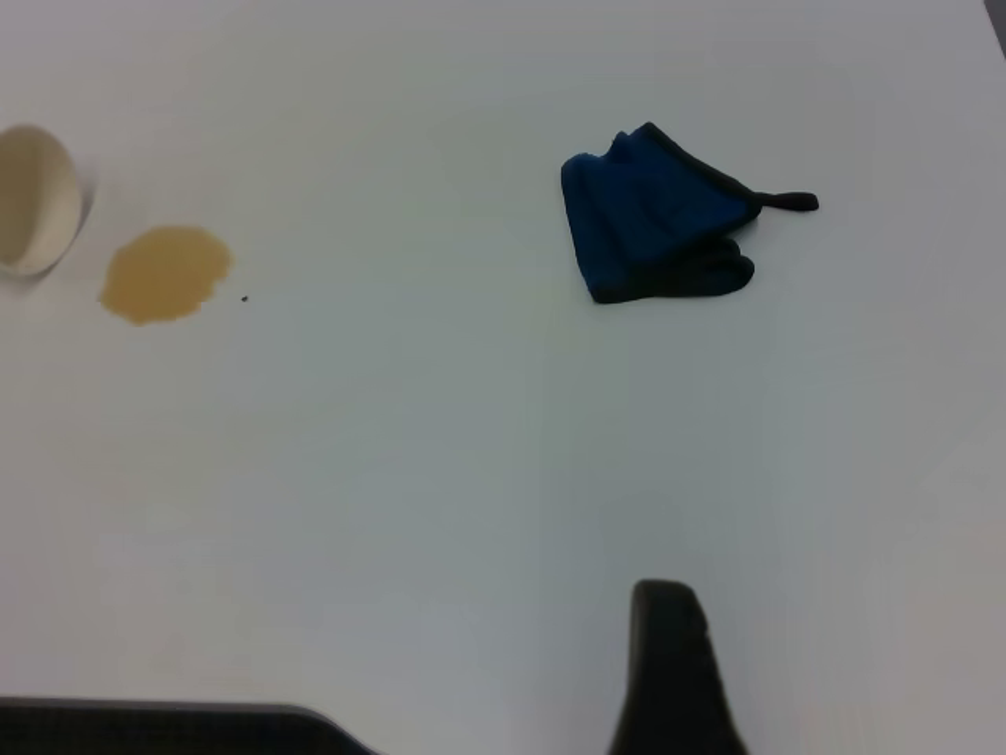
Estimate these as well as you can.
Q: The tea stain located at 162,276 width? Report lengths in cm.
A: My estimate is 7.9 centimetres.
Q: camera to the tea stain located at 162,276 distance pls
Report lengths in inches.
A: Depth: 24.1 inches.
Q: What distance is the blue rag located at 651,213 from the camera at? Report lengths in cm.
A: The blue rag located at 651,213 sits about 61.0 centimetres away.
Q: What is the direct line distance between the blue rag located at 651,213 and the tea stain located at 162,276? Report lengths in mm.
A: It's about 313 millimetres.
